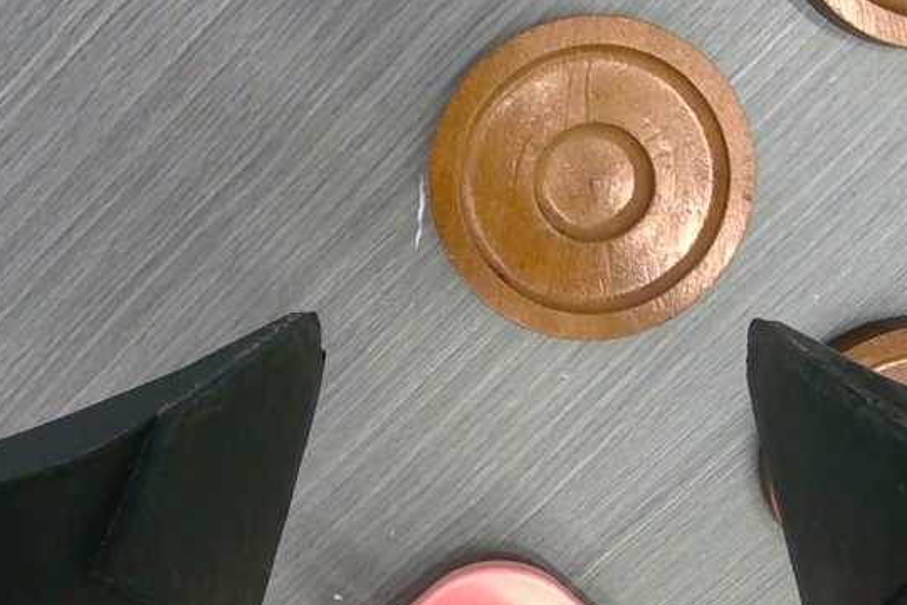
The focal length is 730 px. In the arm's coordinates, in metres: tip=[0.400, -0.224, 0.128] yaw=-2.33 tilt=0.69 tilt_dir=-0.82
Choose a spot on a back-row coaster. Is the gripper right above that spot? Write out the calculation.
Back-row coaster: pixel (593, 177)
Going straight down, the gripper lands at: (521, 241)
Gap right in the image ~ 0.025 m
Gap up in the image ~ 0.022 m
Image right, in the arm's axes = (cos(yaw), sin(yaw)) = (cos(-2.33), sin(-2.33)) = (-0.688, -0.725)
Image up, in the arm's axes = (-sin(yaw), cos(yaw)) = (0.725, -0.688)
Move = gap right * image right + gap up * image up = 0.025 * (-0.688, -0.725) + 0.022 * (0.725, -0.688) = (-0.001, -0.033) m
New position = tip + move = (0.400, -0.224) + (-0.001, -0.033) = (0.399, -0.257) m
Distance to move = sqrt((-0.001)**2 + (-0.033)**2) = 0.033 m
Lined up (within 0.02 m)? 0.033 >= 0.02, so no
